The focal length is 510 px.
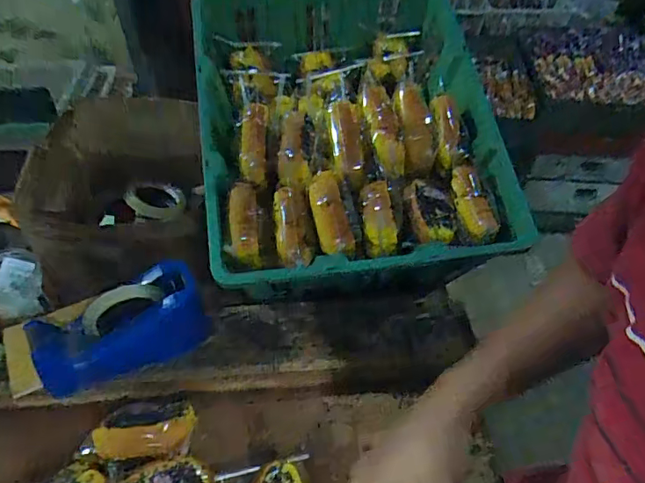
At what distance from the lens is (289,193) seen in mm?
644

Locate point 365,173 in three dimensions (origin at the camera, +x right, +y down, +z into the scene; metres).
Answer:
(0.056, -0.089, 0.666)

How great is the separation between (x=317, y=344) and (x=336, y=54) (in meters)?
0.492

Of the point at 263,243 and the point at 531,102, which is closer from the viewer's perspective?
the point at 263,243

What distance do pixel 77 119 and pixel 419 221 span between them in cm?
56.0

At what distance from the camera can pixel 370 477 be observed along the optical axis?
0.443 meters

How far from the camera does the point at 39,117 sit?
5.799 ft

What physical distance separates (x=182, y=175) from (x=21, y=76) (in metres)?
1.558

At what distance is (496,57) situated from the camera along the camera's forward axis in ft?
6.974

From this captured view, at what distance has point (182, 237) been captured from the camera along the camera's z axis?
0.698 meters

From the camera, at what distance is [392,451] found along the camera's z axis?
0.434 m

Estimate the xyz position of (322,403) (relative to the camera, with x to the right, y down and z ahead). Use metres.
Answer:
(-0.001, 0.211, 0.664)

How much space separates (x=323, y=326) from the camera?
694mm

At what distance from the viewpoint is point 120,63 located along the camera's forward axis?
205.4 cm

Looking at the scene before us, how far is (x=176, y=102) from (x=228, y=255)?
0.364 metres

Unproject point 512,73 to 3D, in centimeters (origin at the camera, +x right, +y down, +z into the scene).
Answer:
(66.3, -58.6, 177.5)

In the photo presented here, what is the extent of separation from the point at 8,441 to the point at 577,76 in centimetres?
195.0

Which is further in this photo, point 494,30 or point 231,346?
point 494,30

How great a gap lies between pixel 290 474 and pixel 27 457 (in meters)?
0.322

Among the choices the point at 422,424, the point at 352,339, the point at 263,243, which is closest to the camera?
the point at 422,424

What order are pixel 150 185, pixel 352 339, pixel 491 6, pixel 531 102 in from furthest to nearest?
1. pixel 491 6
2. pixel 531 102
3. pixel 150 185
4. pixel 352 339

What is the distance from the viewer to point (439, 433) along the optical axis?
431 mm
